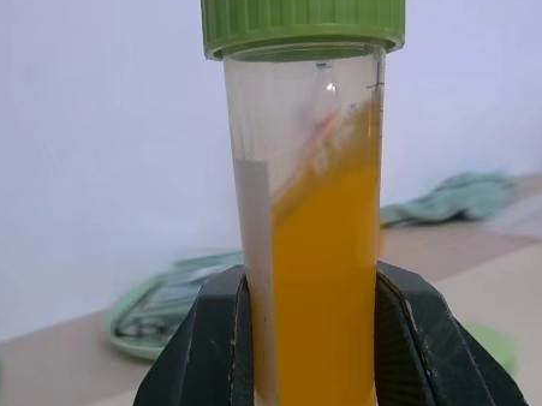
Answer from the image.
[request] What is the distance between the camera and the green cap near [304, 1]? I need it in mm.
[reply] 68 mm
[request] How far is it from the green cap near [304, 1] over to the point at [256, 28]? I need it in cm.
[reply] 0.8 cm
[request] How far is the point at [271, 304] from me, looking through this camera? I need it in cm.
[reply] 8.2 cm
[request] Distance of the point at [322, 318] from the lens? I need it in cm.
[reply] 8.0 cm
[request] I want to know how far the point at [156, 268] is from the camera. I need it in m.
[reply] 0.559 m
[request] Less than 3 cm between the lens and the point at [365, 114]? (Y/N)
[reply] N
